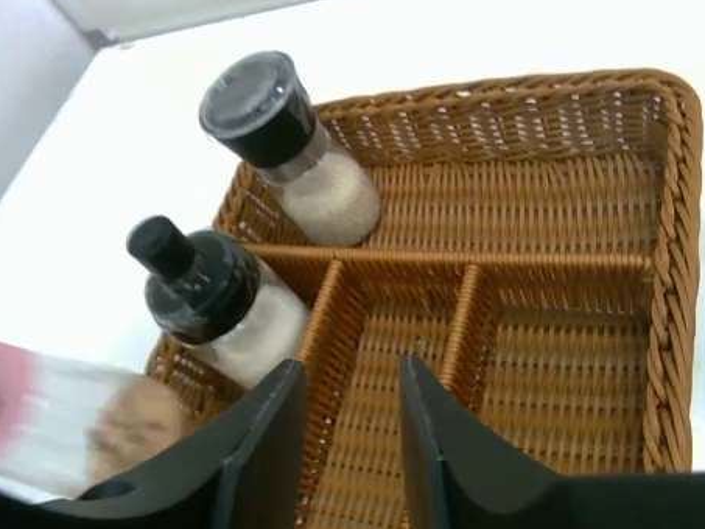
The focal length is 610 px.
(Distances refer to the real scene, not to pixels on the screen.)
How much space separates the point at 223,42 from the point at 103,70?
0.191m

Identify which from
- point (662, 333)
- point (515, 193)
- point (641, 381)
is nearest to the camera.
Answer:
point (662, 333)

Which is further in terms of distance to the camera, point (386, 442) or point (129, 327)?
point (129, 327)

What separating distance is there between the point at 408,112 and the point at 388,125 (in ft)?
0.065

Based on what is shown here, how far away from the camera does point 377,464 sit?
33.3cm

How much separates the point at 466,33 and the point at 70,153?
45.3 cm

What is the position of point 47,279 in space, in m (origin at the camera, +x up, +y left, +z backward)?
(-0.014, 0.287, -0.582)

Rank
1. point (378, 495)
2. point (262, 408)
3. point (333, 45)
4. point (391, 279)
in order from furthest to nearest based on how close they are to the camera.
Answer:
point (333, 45)
point (391, 279)
point (378, 495)
point (262, 408)

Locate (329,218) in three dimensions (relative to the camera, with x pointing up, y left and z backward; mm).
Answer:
(29, 15, -402)

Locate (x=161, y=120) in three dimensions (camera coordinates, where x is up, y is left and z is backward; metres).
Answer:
(0.150, 0.200, -0.651)

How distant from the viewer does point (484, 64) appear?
48.7 centimetres

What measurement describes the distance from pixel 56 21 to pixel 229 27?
0.303m

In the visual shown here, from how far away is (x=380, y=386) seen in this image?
0.360 metres

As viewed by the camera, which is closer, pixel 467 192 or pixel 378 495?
pixel 378 495

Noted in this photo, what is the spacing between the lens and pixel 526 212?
383 mm

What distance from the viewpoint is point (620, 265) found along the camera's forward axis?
0.920 ft

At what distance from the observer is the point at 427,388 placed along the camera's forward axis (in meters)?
0.116

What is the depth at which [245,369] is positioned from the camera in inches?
13.44

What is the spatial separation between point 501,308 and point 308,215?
0.454 feet

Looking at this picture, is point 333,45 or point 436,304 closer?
point 436,304

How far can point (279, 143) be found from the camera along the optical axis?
346mm

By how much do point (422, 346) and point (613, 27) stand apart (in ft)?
0.930

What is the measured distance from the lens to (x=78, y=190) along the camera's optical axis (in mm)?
647
